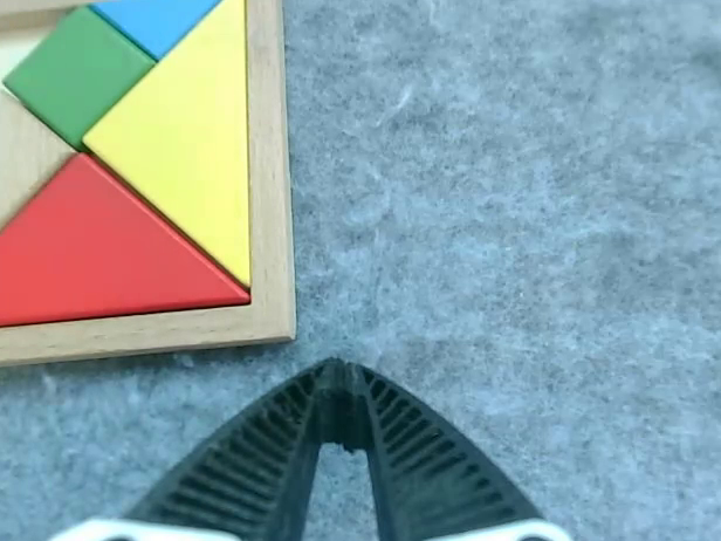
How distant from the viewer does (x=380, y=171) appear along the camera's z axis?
0.152 metres

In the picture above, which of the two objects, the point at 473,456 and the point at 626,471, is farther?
the point at 626,471

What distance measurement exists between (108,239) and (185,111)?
4.2cm

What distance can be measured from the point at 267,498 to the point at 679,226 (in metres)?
0.125

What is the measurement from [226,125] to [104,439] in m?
0.091

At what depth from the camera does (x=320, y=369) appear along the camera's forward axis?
0.122 meters

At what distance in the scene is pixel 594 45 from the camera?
0.156m

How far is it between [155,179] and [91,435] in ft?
0.230

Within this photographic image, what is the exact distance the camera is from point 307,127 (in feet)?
0.519

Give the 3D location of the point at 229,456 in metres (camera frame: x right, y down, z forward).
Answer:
(-0.023, 0.033, 0.094)

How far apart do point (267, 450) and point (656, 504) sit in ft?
0.316

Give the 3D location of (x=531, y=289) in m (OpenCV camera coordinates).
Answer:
(0.046, 0.005, 0.140)

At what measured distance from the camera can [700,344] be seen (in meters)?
0.133

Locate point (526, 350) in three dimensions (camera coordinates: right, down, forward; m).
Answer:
(0.043, 0.021, 0.137)

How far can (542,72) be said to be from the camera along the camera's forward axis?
15.5cm

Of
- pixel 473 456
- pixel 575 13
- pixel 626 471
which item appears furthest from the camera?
pixel 575 13

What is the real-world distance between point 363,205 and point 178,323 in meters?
0.059

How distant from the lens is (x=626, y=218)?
5.59 inches

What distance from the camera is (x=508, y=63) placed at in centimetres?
15.7

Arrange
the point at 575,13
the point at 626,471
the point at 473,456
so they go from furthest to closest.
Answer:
the point at 575,13
the point at 626,471
the point at 473,456

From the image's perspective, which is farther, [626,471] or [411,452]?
[626,471]

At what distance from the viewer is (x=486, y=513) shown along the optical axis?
0.082 meters

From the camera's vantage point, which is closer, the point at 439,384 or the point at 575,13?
the point at 439,384
